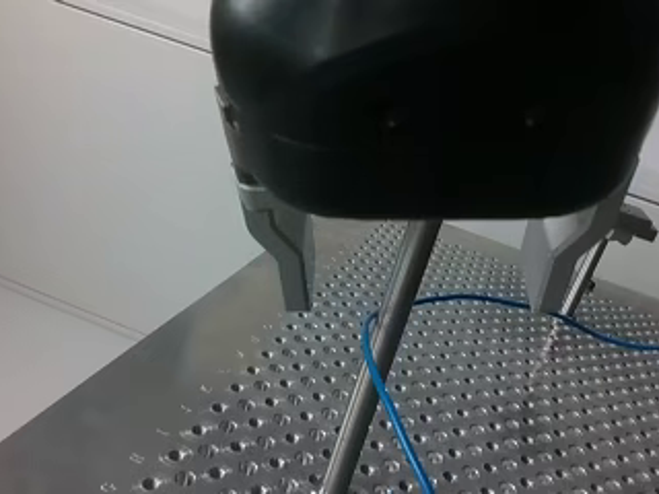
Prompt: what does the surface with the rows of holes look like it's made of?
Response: It looks like metal.

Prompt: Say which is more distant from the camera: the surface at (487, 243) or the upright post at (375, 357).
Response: The surface at (487, 243)

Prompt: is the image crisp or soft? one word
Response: Soft

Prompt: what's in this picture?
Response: A black gripper with two grey fingers is over a perforated surface, with a rod and a blue cable between and around the fingers.

